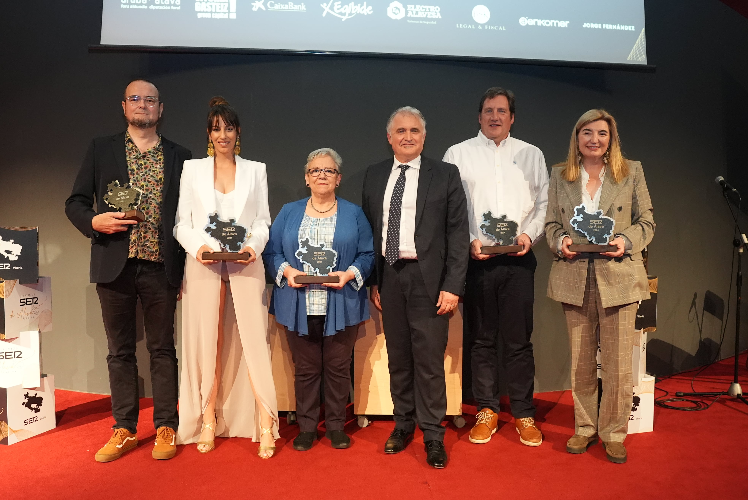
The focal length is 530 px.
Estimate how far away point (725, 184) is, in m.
3.79
